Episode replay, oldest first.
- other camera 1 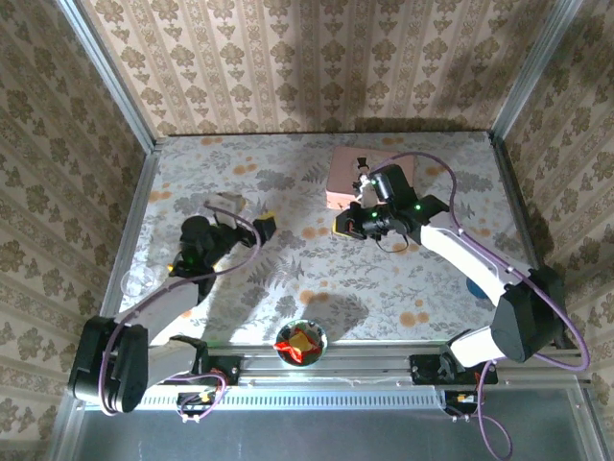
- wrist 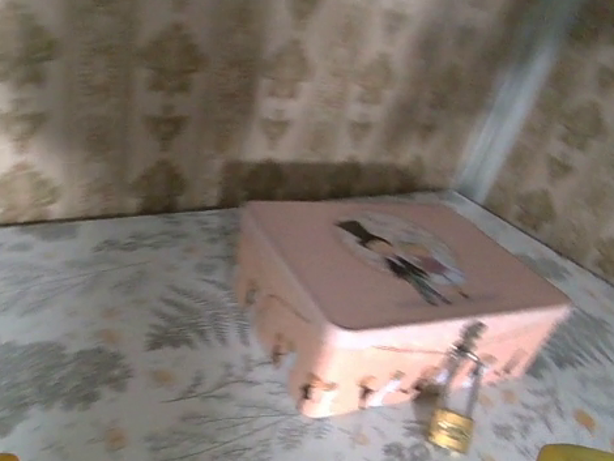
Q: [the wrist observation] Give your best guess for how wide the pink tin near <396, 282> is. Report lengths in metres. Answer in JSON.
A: {"estimate_m": 0.269}
